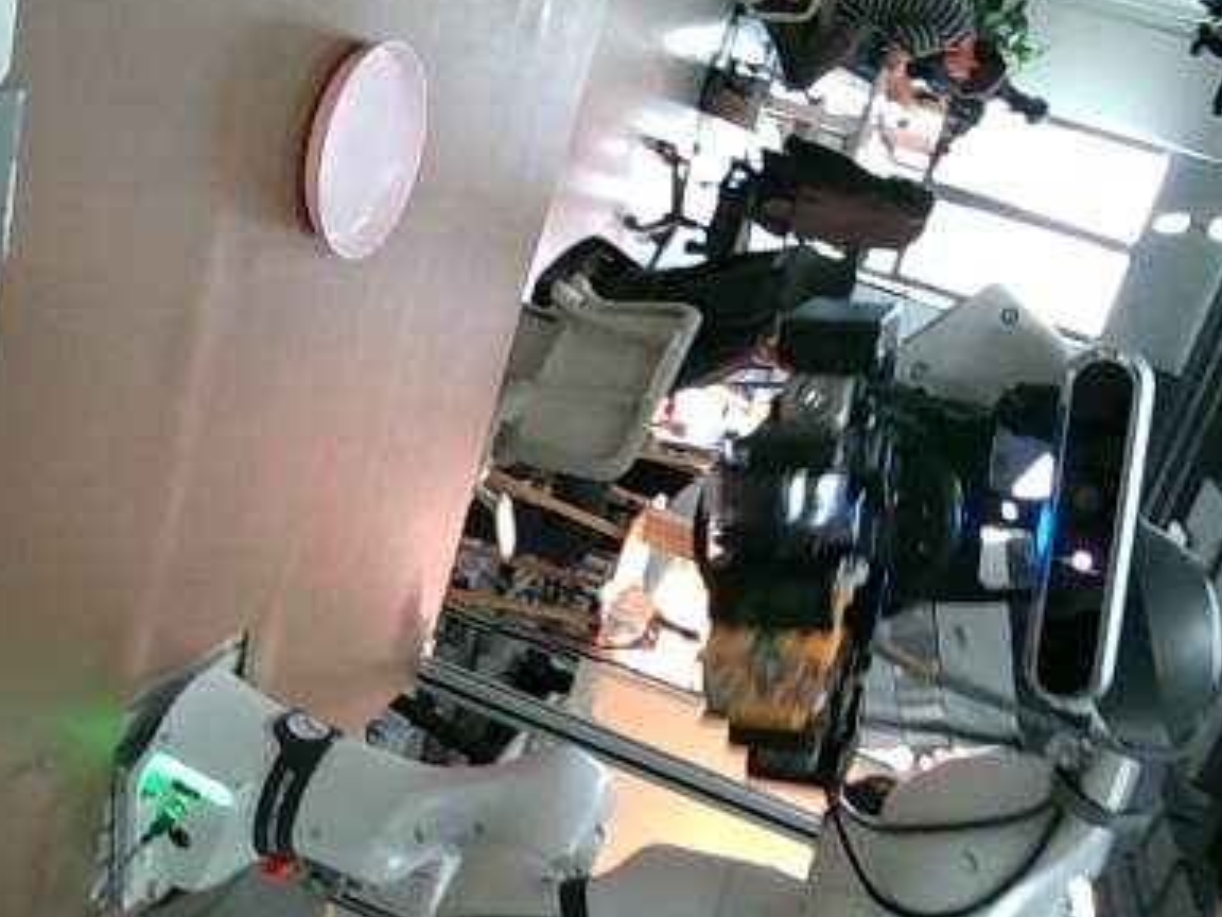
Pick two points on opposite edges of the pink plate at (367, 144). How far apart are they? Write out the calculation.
Real span ≈ 18.7 cm
Opposite edges: (364, 46), (364, 256)
Apparent span = 256 - 46 = 210 px
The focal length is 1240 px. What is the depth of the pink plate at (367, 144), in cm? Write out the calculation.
Depth = focal length · real span / apparent span = 1240 · 18.7 / 210 = 110.4 cm
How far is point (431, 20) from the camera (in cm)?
111.5
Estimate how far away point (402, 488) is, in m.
1.486
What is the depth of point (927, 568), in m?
0.398
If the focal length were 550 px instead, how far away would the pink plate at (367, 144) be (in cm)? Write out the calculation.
Depth = focal length · real span / apparent span = 550 · 18.7 / 210 = 49.0 cm
